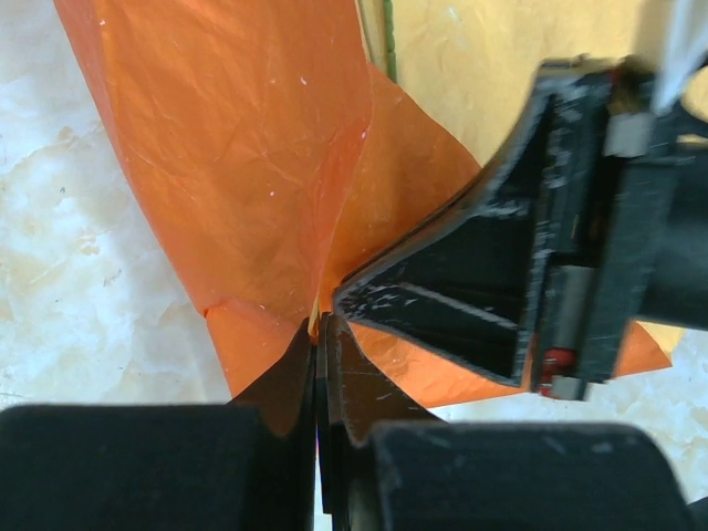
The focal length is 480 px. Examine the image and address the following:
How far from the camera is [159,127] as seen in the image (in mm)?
218

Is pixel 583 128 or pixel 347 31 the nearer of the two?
pixel 583 128

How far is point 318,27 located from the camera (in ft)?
0.79

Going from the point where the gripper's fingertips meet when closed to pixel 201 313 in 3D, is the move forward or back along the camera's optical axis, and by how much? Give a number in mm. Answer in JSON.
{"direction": "forward", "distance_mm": 67}

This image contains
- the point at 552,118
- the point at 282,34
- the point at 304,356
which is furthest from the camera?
the point at 282,34

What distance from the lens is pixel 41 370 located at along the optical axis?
19.8 centimetres

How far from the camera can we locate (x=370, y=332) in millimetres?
234

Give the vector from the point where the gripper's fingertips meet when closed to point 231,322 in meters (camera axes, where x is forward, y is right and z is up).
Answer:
(0.070, -0.048, -0.007)

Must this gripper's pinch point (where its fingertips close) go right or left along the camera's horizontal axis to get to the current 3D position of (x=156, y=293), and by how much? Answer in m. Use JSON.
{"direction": "left", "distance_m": 0.082}

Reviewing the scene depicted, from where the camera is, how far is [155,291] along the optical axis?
214 mm

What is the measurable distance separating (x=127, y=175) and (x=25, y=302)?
0.07 m

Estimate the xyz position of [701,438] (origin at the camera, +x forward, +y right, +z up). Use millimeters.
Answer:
(299, 210, -105)

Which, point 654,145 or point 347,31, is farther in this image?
point 347,31

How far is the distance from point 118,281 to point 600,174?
192 mm

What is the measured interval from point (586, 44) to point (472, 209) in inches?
8.32

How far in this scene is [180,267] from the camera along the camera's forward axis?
0.21 meters

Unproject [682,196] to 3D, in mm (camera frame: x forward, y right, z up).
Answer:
(131, 87, 18)

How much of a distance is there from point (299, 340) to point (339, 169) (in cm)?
13.5

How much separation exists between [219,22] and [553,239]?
0.19 meters

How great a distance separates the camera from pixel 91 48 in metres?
0.20

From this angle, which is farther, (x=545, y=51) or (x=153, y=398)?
(x=545, y=51)

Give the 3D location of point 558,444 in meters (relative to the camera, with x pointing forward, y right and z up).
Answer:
(0.033, 0.014, -0.012)

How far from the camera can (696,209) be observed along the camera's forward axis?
0.13m

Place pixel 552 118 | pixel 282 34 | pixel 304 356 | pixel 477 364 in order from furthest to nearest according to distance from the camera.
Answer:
pixel 282 34 > pixel 477 364 > pixel 552 118 > pixel 304 356

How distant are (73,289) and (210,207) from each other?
7.1cm

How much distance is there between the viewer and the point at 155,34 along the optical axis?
0.700ft

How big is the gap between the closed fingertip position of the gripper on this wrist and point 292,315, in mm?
83
